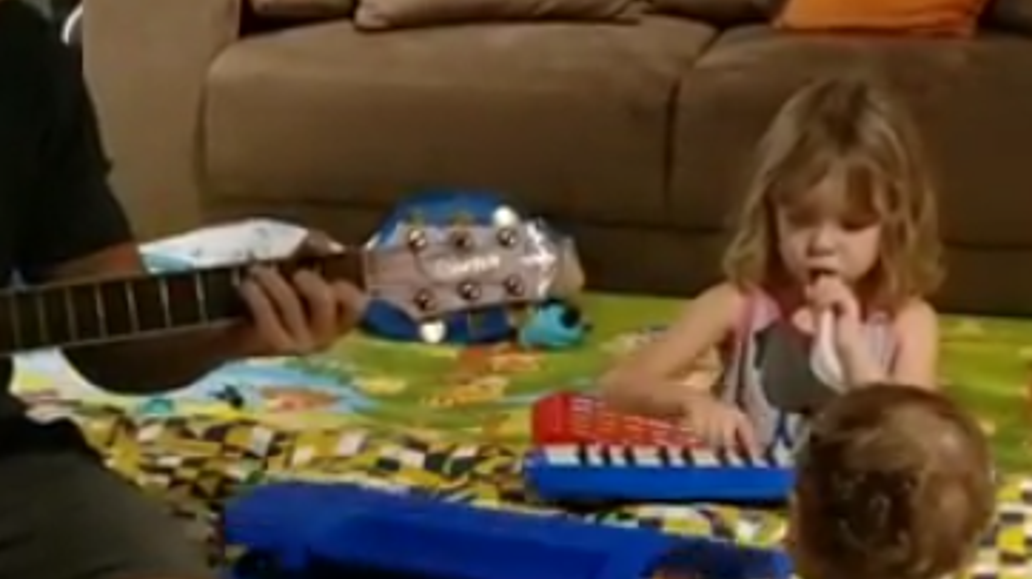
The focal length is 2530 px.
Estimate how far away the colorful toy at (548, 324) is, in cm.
311.7
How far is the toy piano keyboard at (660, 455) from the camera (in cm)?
221.9
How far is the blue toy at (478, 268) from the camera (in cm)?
334.0
